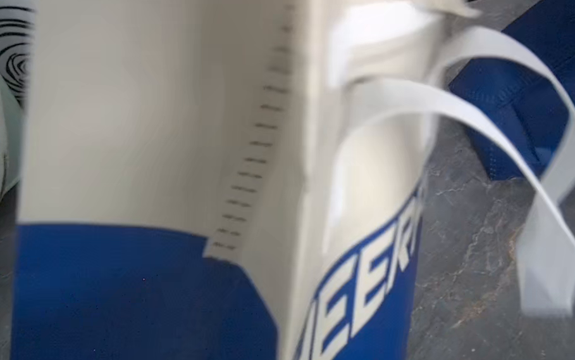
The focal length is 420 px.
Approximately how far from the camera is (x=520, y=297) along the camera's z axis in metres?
0.384

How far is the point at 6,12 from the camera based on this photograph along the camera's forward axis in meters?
0.376

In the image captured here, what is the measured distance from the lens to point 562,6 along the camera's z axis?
0.340 meters

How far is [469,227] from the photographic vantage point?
0.417 metres

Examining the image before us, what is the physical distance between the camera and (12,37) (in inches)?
15.56

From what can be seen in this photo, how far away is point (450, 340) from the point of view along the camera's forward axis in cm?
36.5

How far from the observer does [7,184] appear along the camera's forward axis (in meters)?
0.346

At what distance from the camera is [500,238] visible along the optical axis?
16.37 inches
